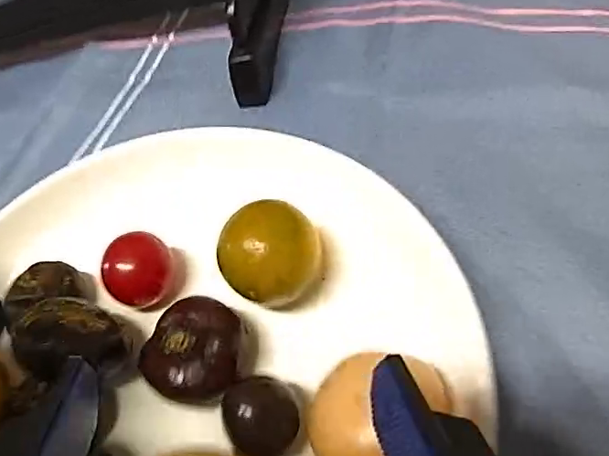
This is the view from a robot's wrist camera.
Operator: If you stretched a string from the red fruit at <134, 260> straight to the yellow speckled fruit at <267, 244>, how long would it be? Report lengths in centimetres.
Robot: Somewhere around 6.0 cm.
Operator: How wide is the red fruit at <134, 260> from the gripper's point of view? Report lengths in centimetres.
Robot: 2.9 cm or so.
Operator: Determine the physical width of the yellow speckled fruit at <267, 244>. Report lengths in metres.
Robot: It measures about 0.039 m.
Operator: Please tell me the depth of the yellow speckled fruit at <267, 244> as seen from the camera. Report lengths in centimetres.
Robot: Looks like 19.7 cm.
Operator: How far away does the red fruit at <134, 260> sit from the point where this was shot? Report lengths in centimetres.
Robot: Close to 22.5 cm.
